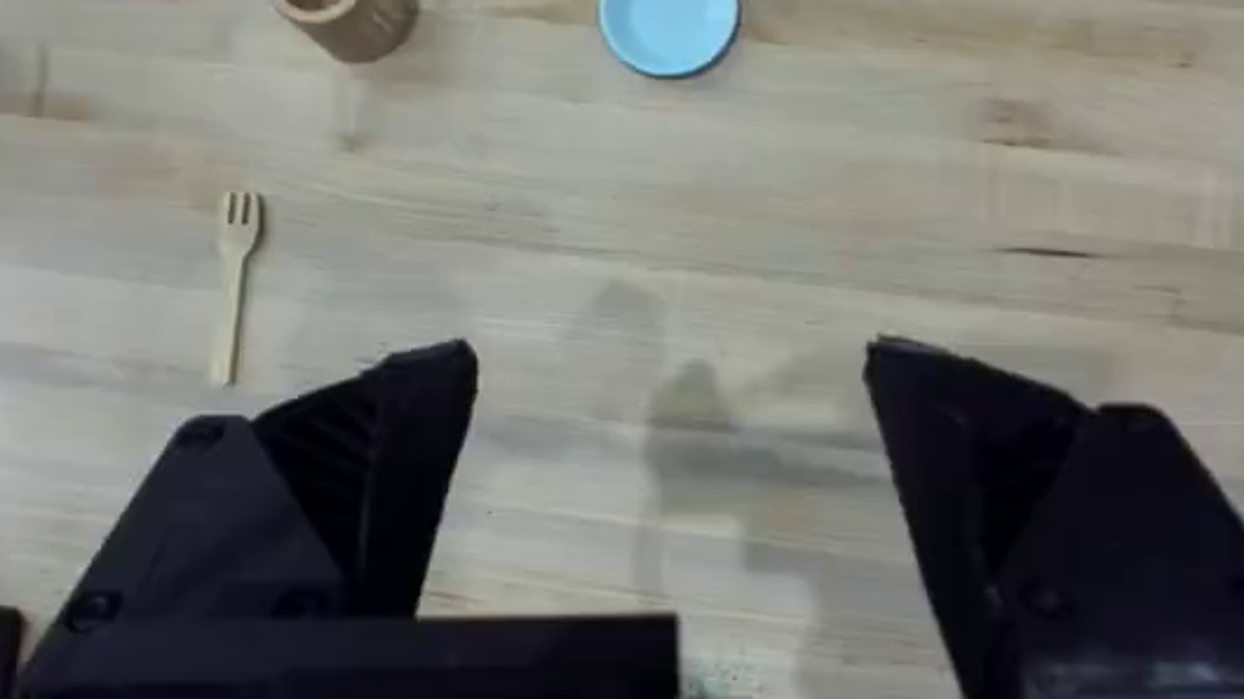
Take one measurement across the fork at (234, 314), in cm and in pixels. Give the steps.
Physical size ≈ 11.2 cm
Endpoints: (230, 384), (241, 194)
Size in the image = √((241 − 230)² + (384 − 194)²) = 190 px
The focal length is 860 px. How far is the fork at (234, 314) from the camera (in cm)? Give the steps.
Distance = focal length × physical size / size in the image = 860 × 11.2 / 190 = 50.7 cm
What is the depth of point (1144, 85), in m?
0.482
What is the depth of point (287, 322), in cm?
50.1
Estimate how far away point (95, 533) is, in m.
0.498
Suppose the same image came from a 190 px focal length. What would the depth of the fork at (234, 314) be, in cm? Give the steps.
Distance = focal length × physical size / size in the image = 190 × 11.2 / 190 = 11.2 cm
